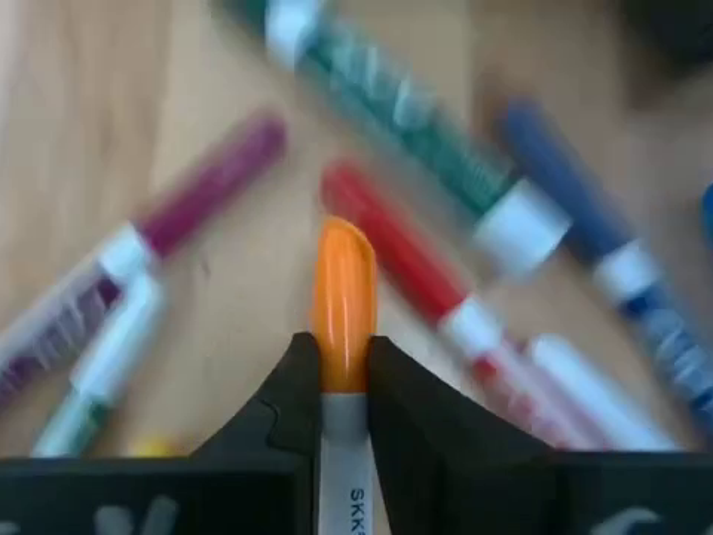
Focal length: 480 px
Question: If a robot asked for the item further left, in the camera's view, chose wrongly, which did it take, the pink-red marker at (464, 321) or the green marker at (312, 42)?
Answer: the pink-red marker

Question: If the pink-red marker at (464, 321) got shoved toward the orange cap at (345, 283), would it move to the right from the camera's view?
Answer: no

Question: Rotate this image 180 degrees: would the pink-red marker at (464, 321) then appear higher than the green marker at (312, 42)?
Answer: yes

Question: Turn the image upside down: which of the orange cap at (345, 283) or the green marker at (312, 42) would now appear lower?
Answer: the green marker

